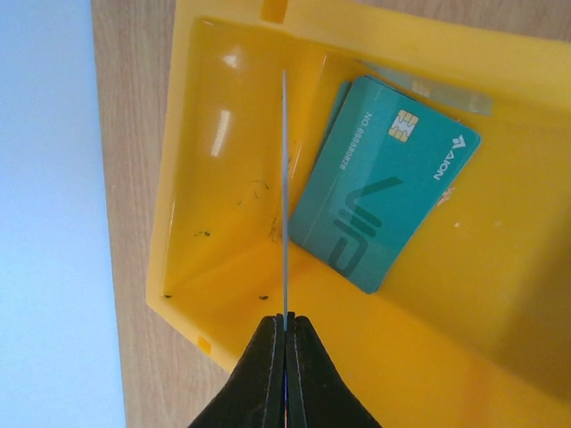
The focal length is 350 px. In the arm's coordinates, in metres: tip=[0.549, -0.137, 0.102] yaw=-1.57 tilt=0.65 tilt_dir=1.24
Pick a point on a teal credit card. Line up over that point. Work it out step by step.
Teal credit card: pixel (393, 153)
Spot straight below the gripper: (388, 250)
Offset right in the picture ~ -0.001 m
Offset up in the picture ~ 0.043 m
Picture right, in the arm's axes = (cos(yaw), sin(yaw)) = (cos(-1.57), sin(-1.57)) = (0.001, -1.000)
Picture up, in the arm's axes = (-sin(yaw), cos(yaw)) = (1.000, 0.001)
Move = offset right * picture right + offset up * picture up = -0.001 * (0.001, -1.000) + 0.043 * (1.000, 0.001) = (0.043, 0.001) m
New position = tip + move = (0.549, -0.137) + (0.043, 0.001) = (0.592, -0.136) m
Length of the move = sqrt(0.043**2 + 0.001**2) = 0.043 m
Already lined up (within 0.02 m)? 0.043 >= 0.02, so no
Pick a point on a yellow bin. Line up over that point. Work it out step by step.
Yellow bin: pixel (460, 342)
Spot straight below the gripper: (388, 250)
Offset right in the picture ~ 0.034 m
Offset up in the picture ~ -0.036 m
Picture right, in the arm's axes = (cos(yaw), sin(yaw)) = (cos(-1.57), sin(-1.57)) = (0.001, -1.000)
Picture up, in the arm's axes = (-sin(yaw), cos(yaw)) = (1.000, 0.001)
Move = offset right * picture right + offset up * picture up = 0.034 * (0.001, -1.000) + (-0.036) * (1.000, 0.001) = (-0.036, -0.034) m
New position = tip + move = (0.549, -0.137) + (-0.036, -0.034) = (0.513, -0.171) m
Length of the move = sqrt((-0.036)**2 + (-0.034)**2) = 0.050 m
Already lined up (within 0.02 m)? 0.050 >= 0.02, so no
